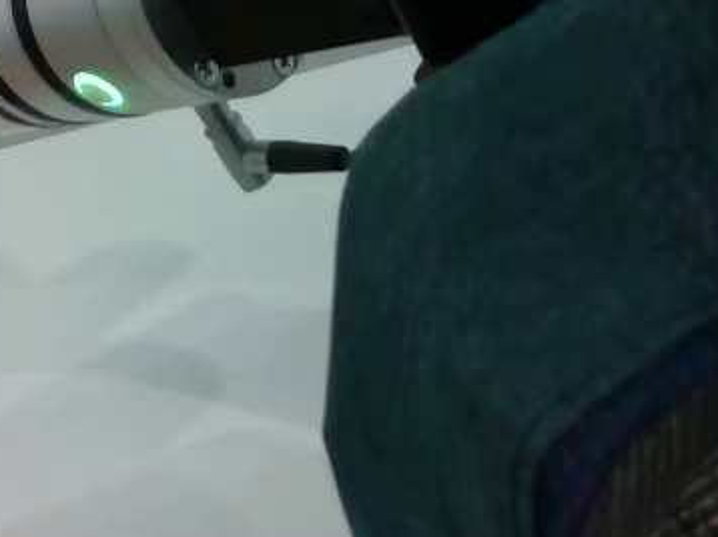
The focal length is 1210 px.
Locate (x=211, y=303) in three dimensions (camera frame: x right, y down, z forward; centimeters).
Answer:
(-5.9, 1.4, 48.2)

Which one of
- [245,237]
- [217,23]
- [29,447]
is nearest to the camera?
[217,23]

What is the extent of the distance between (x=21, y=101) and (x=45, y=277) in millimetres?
217

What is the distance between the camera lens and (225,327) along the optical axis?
46.5 cm

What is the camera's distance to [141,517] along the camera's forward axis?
1.235 feet

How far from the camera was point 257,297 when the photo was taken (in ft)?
1.579

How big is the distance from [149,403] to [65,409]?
3.2 centimetres

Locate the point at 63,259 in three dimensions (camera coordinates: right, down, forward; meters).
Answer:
(-0.132, -0.004, 0.536)

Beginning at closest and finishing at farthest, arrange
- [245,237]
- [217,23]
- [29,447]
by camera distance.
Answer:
1. [217,23]
2. [29,447]
3. [245,237]

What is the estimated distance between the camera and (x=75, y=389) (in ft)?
1.452

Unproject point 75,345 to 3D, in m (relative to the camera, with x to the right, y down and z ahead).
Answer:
(-0.111, 0.030, 0.469)

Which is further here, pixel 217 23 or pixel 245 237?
pixel 245 237

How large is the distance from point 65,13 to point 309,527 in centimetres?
16.8

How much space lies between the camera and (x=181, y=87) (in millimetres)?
281

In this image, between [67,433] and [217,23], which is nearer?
[217,23]

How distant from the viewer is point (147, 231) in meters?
0.547

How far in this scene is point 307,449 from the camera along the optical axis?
1.292ft

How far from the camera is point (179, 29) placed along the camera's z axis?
0.271m

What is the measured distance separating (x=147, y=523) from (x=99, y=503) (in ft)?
0.070

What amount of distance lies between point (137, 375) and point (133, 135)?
0.776 ft

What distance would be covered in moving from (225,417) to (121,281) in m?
0.118

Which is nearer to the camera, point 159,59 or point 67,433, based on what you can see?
point 159,59

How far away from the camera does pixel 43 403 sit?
0.438m
